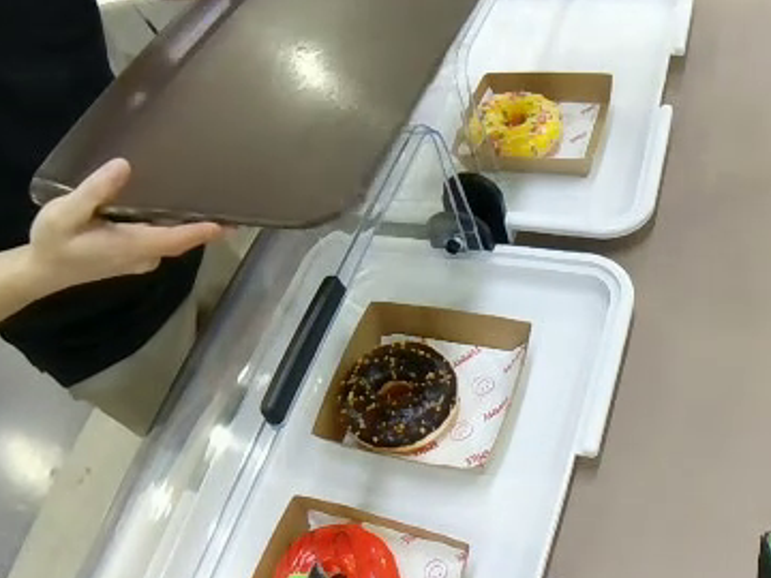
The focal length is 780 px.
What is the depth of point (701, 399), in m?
0.568
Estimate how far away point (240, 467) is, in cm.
39.4
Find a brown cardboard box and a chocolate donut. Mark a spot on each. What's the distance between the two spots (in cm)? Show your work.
Brown cardboard box: at (384, 320), depth: about 64.3 cm
Chocolate donut: at (399, 394), depth: about 58.8 cm
Difference across the image: about 6.1 cm
Depth difference = 64.3 - 58.8 = 5.5 cm
Distance = sqrt(difference across the image^2 + depth difference^2) = sqrt(6.1^2 + 5.5^2) = 8.2 cm
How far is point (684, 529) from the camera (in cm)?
51.3
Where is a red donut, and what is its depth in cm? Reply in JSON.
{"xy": [356, 561], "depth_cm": 50.5}
